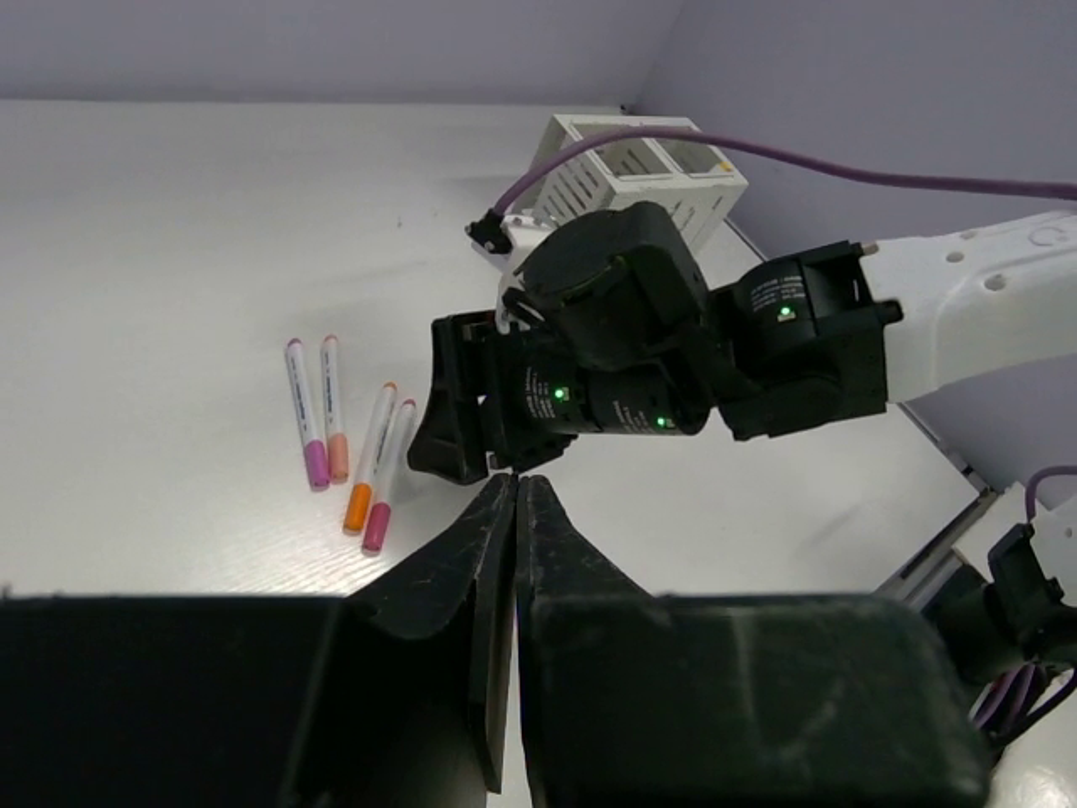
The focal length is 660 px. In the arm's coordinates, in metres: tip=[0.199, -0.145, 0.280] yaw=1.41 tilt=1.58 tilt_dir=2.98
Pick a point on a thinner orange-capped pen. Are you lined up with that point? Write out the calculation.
Thinner orange-capped pen: at (382, 408)
Spot straight below the gripper: (348, 753)
Offset right in the picture ≈ -0.017 m, after correcting for the viewing angle (in raw pixels, the point is right of the landing spot)
Offset up in the picture ≈ 0.227 m
Picture right, in the arm's axes = (cos(yaw), sin(yaw)) = (cos(1.41), sin(1.41)) = (0.160, 0.987)
Picture up, in the arm's axes = (-sin(yaw), cos(yaw)) = (-0.987, 0.160)
Move = offset right × picture right + offset up × picture up = -0.017 × (0.160, 0.987) + 0.227 × (-0.987, 0.160) = (-0.227, 0.020) m
New position = tip + move = (0.199, -0.145) + (-0.227, 0.020) = (-0.028, -0.125) m
Length of the move = √((-0.227)² + 0.020²) = 0.228 m
Lined up (within 0.02 m)? 0.228 ≥ 0.02, so no
